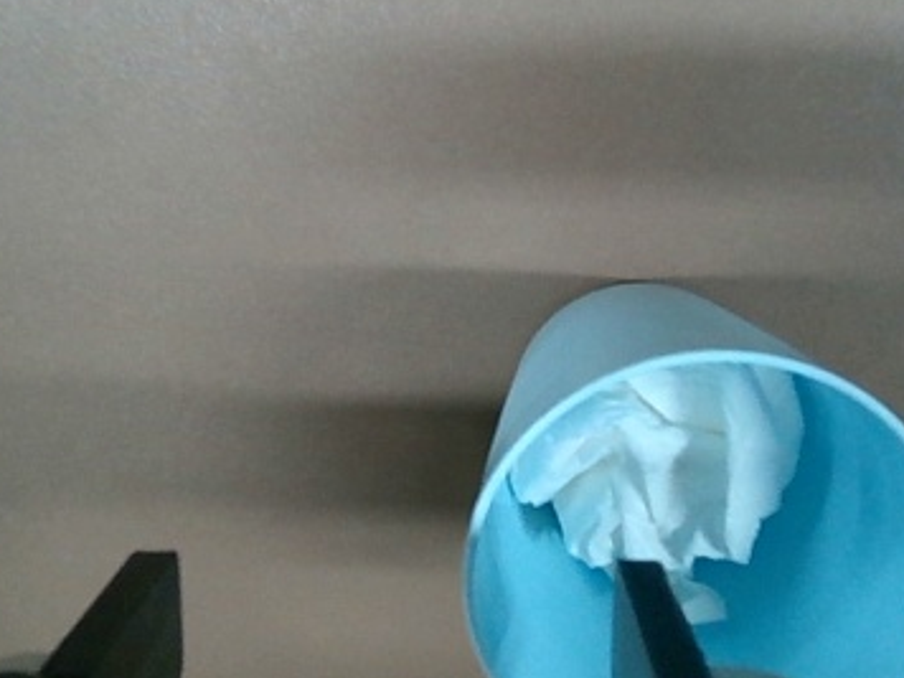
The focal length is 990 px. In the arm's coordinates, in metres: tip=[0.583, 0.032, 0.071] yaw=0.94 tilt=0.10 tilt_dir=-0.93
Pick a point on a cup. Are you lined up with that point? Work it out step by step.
Cup: at (831, 554)
Where the gripper would land: (423, 462)
Gap right in the image: about 0.079 m
Gap up in the image: about 0.003 m
Image right, in the arm's axes = (cos(yaw), sin(yaw)) = (cos(0.94), sin(0.94)) = (0.590, 0.808)
Image up, in the arm's axes = (-sin(yaw), cos(yaw)) = (-0.808, 0.590)
Move = gap right * image right + gap up * image up = 0.079 * (0.590, 0.808) + 0.003 * (-0.808, 0.590) = (0.044, 0.066) m
New position = tip + move = (0.583, 0.032) + (0.044, 0.066) = (0.627, 0.098) m
Distance to move = sqrt(0.044^2 + 0.066^2) = 0.079 m
Lined up (within 0.02 m)? 0.079 >= 0.02, so no
